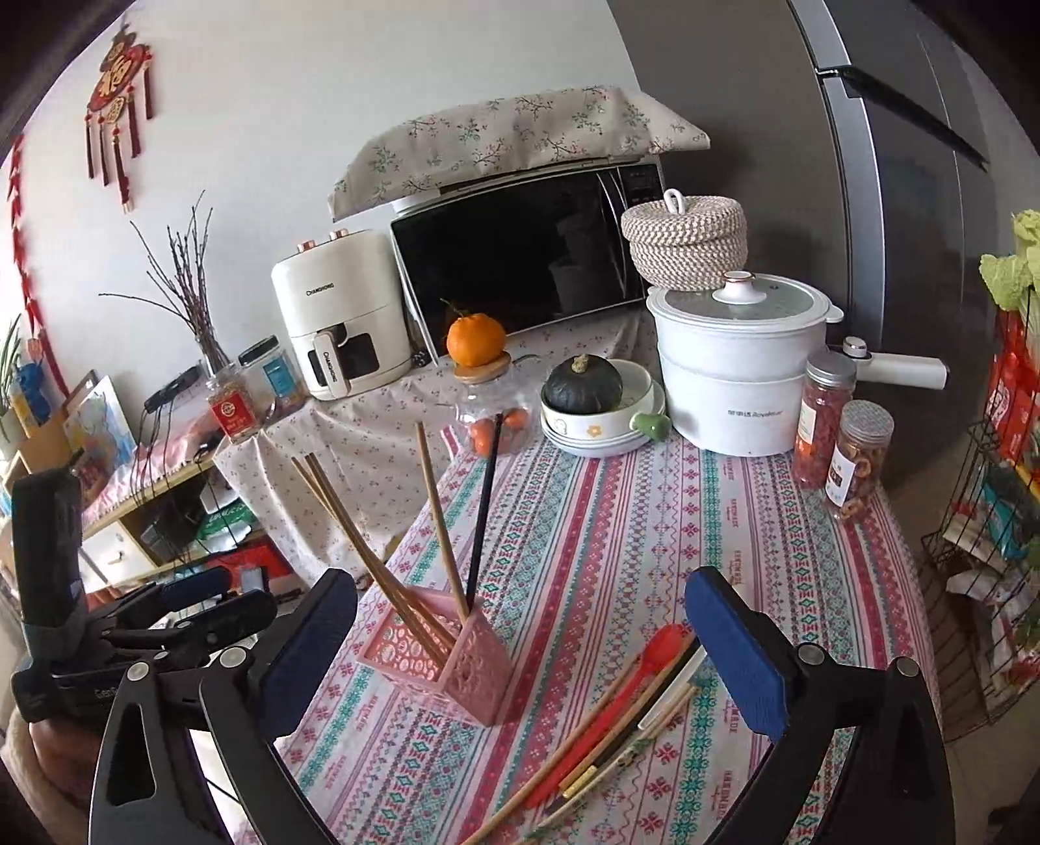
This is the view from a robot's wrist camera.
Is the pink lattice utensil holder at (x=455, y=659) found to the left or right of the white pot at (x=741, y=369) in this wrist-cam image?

left

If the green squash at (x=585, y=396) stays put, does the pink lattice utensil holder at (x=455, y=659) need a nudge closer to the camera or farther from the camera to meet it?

farther

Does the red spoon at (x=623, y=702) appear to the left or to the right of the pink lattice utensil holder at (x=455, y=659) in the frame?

right

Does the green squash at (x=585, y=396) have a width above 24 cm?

nope

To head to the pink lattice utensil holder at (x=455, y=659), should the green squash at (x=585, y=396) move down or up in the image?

down

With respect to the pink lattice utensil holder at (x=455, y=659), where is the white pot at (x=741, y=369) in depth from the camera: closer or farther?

farther

